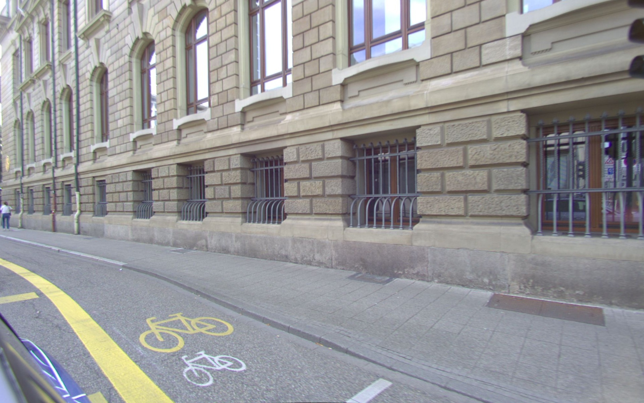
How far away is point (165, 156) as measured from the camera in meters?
11.1

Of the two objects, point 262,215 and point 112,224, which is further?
point 112,224

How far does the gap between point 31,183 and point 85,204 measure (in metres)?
9.11

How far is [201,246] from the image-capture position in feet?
32.3

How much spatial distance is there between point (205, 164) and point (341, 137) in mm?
4758

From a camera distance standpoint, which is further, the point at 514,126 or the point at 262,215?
the point at 262,215

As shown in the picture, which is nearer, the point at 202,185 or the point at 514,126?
the point at 514,126

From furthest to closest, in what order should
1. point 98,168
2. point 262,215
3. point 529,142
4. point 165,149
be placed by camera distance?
1. point 98,168
2. point 165,149
3. point 262,215
4. point 529,142

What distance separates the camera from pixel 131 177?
42.4 ft

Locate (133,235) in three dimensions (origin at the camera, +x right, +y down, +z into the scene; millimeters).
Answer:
(-6893, 1294, 12550)

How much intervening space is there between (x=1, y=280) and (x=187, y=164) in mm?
5610

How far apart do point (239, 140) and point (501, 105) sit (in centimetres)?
600

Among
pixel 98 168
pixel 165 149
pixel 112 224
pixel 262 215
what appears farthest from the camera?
pixel 98 168

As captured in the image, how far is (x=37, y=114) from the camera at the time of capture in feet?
68.4

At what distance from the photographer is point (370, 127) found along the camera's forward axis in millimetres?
6437

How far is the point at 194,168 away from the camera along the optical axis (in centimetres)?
1060

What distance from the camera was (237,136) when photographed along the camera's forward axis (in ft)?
28.7

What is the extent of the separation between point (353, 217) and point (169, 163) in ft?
23.7

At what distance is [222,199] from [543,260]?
7.56m

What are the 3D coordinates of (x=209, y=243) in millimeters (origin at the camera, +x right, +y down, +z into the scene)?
(-3079, 1206, 9579)

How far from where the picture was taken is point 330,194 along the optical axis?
7057 millimetres

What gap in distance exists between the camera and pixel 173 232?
35.3ft

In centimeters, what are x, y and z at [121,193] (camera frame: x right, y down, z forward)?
(-785, -27, 1342)
